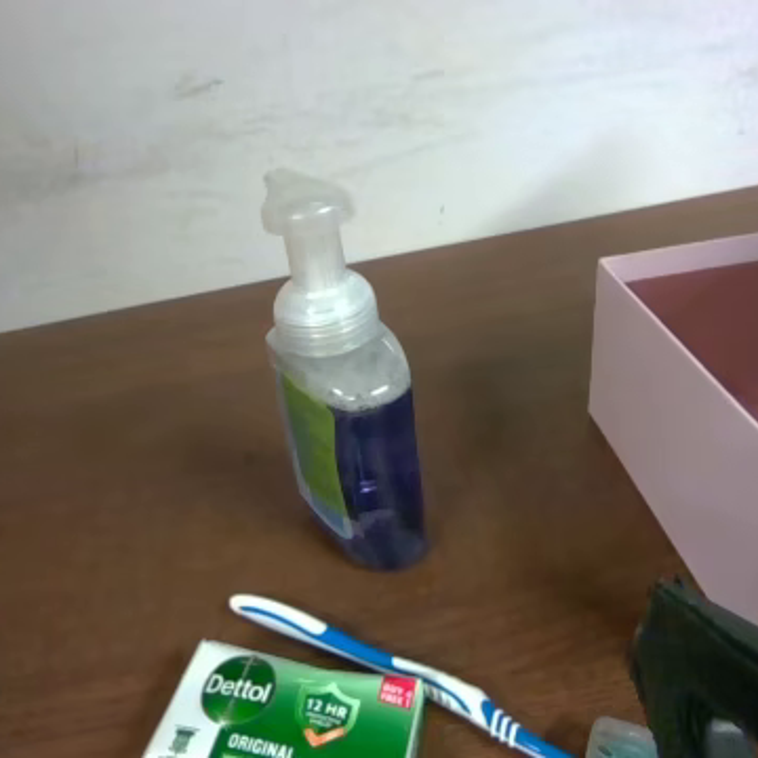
side shift to align with the soap box seen at (260, 706): left by 1.7 cm
end effector tip to the spray bottle seen at (344, 380) distance: 17.2 cm
the toothbrush seen at (264, 611) approach depth from fingertips: 15.1 cm
end effector to the soap box seen at (260, 706) axial: 9.1 cm
